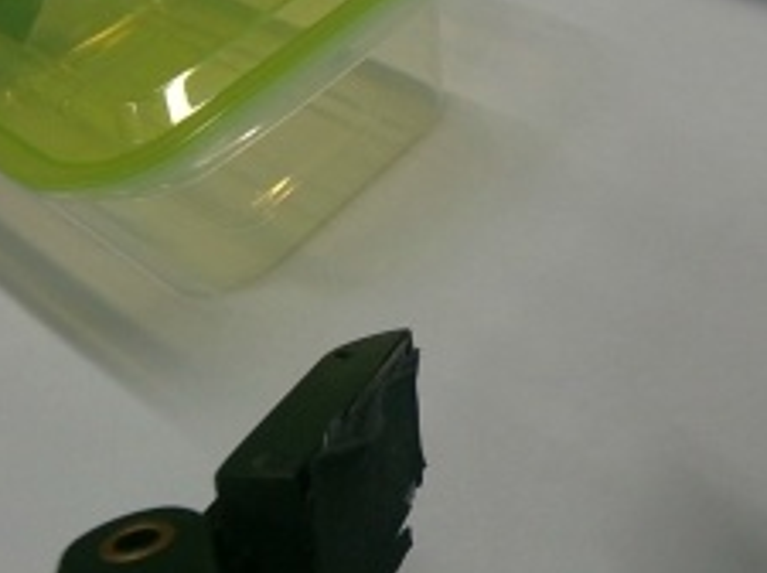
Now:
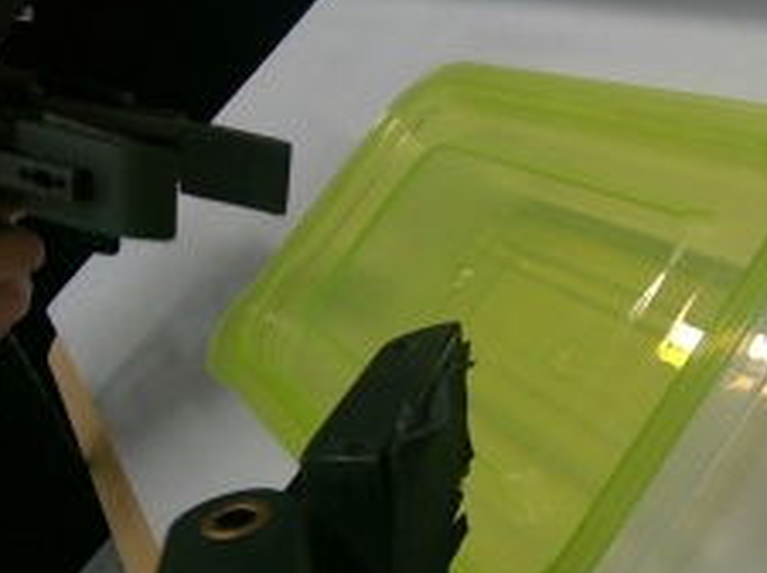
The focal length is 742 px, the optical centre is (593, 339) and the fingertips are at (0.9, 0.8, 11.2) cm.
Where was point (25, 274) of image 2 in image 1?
out of view
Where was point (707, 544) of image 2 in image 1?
[309, 247]
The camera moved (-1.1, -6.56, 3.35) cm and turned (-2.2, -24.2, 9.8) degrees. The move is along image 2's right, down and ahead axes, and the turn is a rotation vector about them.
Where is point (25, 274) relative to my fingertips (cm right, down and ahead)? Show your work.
In image 1: out of view, so can't triangulate
Depth by eye: about 25.2 cm
Right of the camera: about -19.5 cm
Down from the camera: about -2.2 cm
From the fingertips = (right, down, depth) - fingertips = (-19.5, -2.2, 25.2) - (0.9, 0.8, 11.2) = (-20.4, -3.0, 14.0) cm
Between the fingers? no
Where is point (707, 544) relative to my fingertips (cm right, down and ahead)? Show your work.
In image 1: (309, 247)
Lens distortion: small
Without the rotation = (309, 247) rotated by (2.2, 24.2, -9.8) degrees = (620, 246)
Disparity in y = 246 - 544 = -298 px
Pixels from centre = 246 - 339 = -93 px
Depth = (focal length * move down - pixels from centre * move ahead) / disparity = (742 * (-6.56) - (-93) * 3.35) / (-298) = (-4867.52 - (-311.55)) / (-298) = -4555.97 / (-298) = 15.3 cm
Right of the camera = (x - centre x) * depth / focal length = (707 - 593) * 15.3 / 742 = 2.4 cm
Down from the camera = (y - centre y) * depth / focal length = (544 - 339) * 15.3 / 742 = 4.2 cm
From the fingertips = (right, down, depth) - fingertips = (2.4, 4.2, 15.3) - (0.9, 0.8, 11.2) = (1.5, 3.4, 4.1) cm
Between the fingers? no
